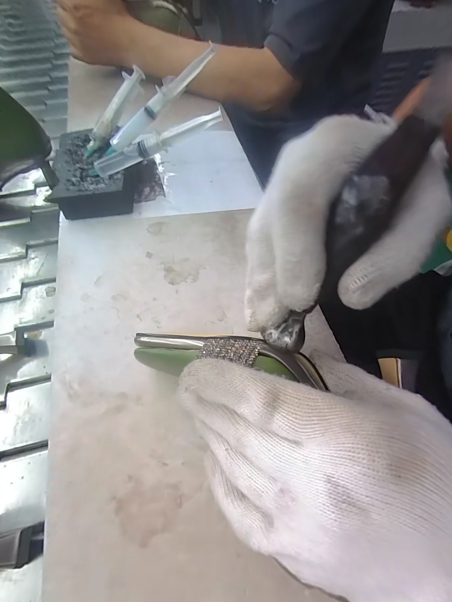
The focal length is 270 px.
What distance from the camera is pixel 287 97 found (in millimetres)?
452

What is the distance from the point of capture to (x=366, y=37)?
20.12 inches

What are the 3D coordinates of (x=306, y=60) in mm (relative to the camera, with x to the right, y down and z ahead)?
(121, -362, 401)

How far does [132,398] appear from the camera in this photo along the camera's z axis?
0.218 meters

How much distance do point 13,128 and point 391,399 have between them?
0.488 m

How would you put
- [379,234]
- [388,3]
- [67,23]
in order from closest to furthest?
[379,234] < [67,23] < [388,3]

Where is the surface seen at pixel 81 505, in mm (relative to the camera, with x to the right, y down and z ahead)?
(-100, 141, 184)

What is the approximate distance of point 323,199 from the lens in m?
0.115

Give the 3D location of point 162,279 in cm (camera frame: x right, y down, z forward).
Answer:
(-6.5, -2.2, 27.6)

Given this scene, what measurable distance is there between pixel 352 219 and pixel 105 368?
8.52 inches

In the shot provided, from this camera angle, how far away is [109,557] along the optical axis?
0.561ft

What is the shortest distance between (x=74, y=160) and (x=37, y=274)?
149mm

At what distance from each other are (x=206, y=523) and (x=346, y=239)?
0.662 feet

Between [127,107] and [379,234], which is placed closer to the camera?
[379,234]

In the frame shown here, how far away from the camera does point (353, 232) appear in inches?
4.83

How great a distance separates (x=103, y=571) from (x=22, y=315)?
10.38 inches

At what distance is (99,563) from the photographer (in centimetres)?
17.0

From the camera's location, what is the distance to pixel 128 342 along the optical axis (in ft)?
0.790

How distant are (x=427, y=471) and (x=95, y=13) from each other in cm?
64.6

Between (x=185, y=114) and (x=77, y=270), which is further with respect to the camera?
(x=185, y=114)

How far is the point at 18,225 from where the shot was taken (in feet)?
1.269

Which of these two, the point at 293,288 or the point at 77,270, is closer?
the point at 293,288

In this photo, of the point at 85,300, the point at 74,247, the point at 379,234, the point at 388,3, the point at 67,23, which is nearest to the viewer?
the point at 379,234
